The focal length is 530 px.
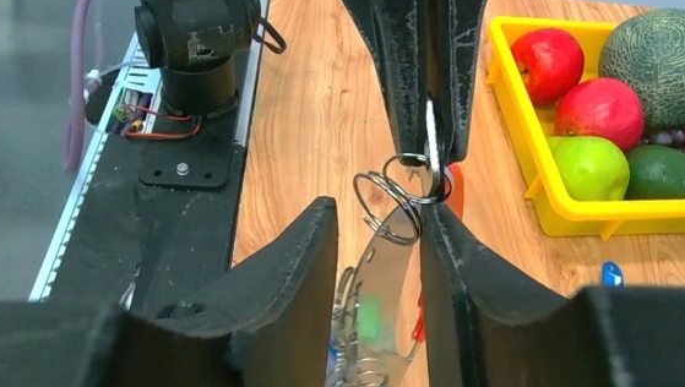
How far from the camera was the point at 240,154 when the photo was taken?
47.3 cm

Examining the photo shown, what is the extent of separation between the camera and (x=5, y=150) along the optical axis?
451 millimetres

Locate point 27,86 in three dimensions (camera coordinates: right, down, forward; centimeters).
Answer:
(-28.8, -9.9, 49.2)

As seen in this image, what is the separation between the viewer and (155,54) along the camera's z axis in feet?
1.306

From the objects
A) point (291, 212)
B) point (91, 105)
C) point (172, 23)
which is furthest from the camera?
point (91, 105)

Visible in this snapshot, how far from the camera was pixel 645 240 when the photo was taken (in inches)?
18.16

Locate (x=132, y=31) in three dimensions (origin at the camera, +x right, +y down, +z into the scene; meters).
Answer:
(-0.219, -0.171, 0.552)

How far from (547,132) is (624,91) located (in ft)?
0.282

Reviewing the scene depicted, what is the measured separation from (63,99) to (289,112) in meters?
0.204

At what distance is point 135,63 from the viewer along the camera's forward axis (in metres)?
0.521

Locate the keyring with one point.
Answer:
(387, 283)

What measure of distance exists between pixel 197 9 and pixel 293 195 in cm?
16.9

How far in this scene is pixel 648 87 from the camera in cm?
47.1

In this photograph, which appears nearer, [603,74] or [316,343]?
[316,343]

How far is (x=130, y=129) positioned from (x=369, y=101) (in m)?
0.225

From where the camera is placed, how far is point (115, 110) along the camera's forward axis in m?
0.486

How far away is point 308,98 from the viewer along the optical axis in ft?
1.721
